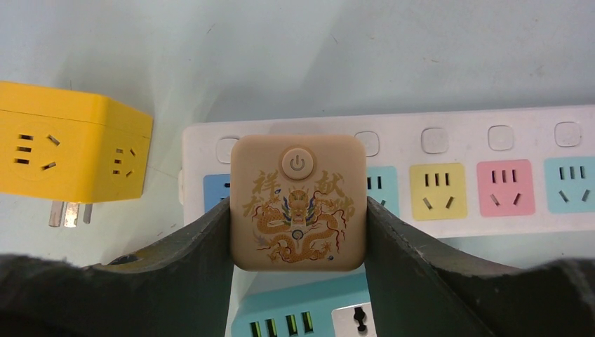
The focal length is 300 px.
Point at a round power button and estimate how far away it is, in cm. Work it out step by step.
Location: (298, 161)
Endpoints: (281, 164), (313, 164)
Span in pixels = 313 − 281 = 32 px
Physical span ≈ 1.3 cm
Distance from the camera = focal length × physical span / span in pixels = 300 × 1.3 / 32 = 12.2 cm
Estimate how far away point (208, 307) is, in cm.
9.7
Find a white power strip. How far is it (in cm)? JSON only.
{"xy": [534, 135], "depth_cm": 18.6}
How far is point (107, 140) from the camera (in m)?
0.16
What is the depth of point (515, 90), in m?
0.22
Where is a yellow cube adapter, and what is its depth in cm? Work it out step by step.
Location: (75, 137)
Endpoints: (63, 201), (77, 92)
Span in pixels = √((77 − 63)² + (201 − 92)²) = 110 px
Physical span ≈ 5.7 cm
Distance from the camera = focal length × physical span / span in pixels = 300 × 5.7 / 110 = 15.5 cm
